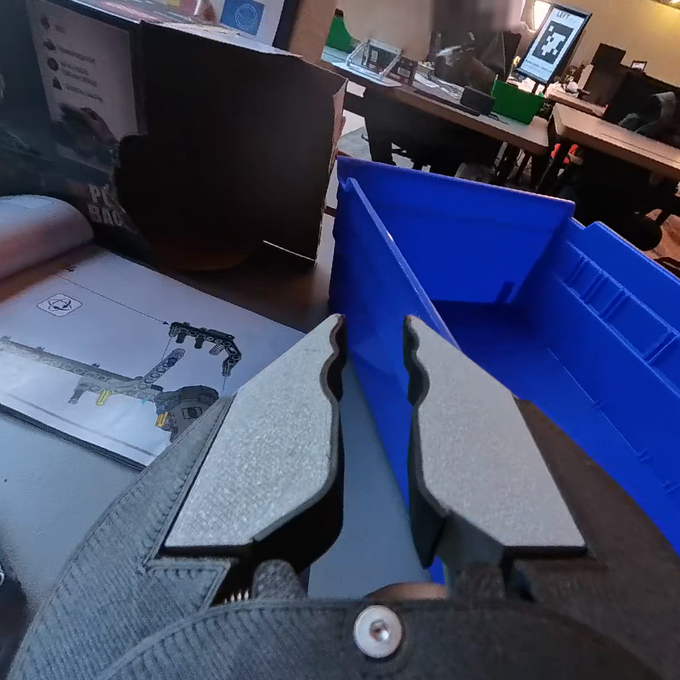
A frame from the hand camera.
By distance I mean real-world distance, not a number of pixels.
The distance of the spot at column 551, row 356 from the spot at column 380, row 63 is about 164 centimetres.
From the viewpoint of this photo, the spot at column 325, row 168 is 29 centimetres away.
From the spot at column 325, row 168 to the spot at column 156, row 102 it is 10 centimetres.
